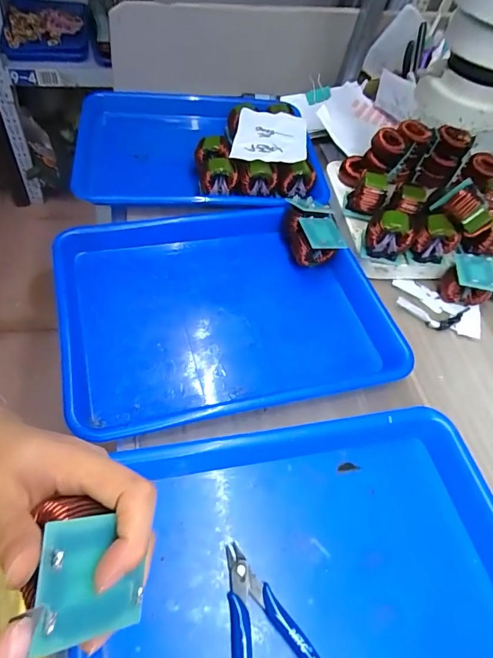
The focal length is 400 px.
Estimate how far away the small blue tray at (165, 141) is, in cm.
58.4
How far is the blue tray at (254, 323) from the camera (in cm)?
42.4
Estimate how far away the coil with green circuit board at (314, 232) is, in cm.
47.1
